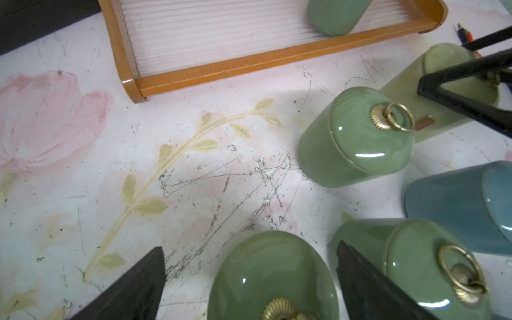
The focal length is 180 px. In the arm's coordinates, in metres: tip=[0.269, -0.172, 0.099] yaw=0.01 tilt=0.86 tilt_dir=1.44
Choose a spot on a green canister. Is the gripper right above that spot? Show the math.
Green canister: at (273, 276)
Spot straight below the gripper: (250, 255)
Offset right in the image ≈ 0.011 m
Offset up in the image ≈ -0.010 m
Image right, in the arm's axes = (cos(yaw), sin(yaw)) = (cos(0.01), sin(0.01)) = (1.000, 0.010)
Image up, in the arm's axes = (-sin(yaw), cos(yaw)) = (-0.010, 1.000)
Move = offset right · image right + offset up · image up = 0.011 · (1.000, 0.010) + (-0.010) · (-0.010, 1.000) = (0.011, -0.010) m
Goal = tip + move = (0.269, -0.172) + (0.011, -0.010) = (0.280, -0.182) m
Distance to move = √(0.011² + (-0.010)²) = 0.015 m
Lined up (within 0.02 m)? 0.015 < 0.02, so yes
